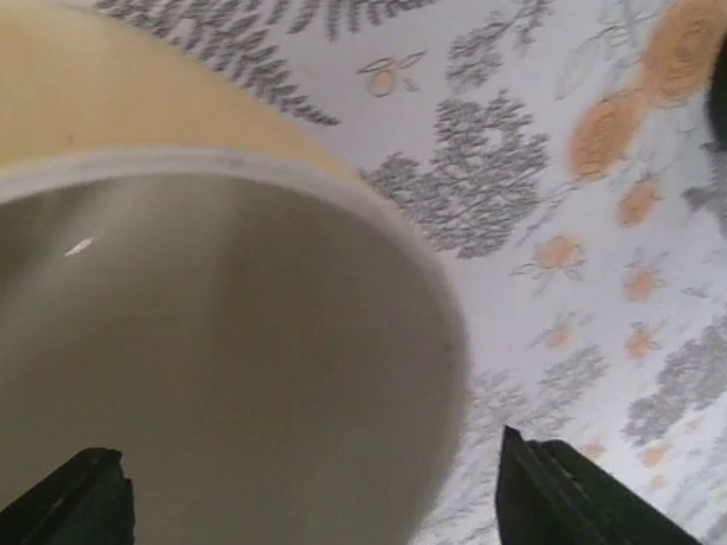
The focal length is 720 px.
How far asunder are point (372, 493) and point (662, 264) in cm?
23.2

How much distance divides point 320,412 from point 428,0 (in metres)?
0.115

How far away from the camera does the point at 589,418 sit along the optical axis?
0.328 m

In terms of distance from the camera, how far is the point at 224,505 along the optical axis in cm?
11.0

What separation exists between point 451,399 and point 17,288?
101mm

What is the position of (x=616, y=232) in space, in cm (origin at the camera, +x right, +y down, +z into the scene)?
(9.1, -1.5, 26.8)

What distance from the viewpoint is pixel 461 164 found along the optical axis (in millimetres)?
211

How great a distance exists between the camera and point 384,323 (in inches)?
3.52

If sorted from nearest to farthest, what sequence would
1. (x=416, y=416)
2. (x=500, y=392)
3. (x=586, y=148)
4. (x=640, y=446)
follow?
(x=416, y=416) < (x=586, y=148) < (x=500, y=392) < (x=640, y=446)

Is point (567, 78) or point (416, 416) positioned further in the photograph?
point (567, 78)

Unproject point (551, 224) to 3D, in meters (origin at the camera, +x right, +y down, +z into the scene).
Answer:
(0.062, -0.016, 0.246)

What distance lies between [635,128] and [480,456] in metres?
0.140

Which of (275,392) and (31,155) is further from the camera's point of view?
(275,392)

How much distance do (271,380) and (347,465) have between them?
2.1 centimetres

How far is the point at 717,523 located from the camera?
490 millimetres

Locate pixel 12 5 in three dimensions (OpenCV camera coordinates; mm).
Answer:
(-62, -47, 121)

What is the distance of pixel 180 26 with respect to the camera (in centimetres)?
14.8

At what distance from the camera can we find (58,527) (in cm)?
7.2

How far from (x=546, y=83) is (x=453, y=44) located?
0.039m

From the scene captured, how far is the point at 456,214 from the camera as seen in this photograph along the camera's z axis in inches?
8.68

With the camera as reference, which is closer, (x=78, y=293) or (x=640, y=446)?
(x=78, y=293)

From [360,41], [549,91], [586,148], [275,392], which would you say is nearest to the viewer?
[275,392]

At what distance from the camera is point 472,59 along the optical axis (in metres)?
0.193
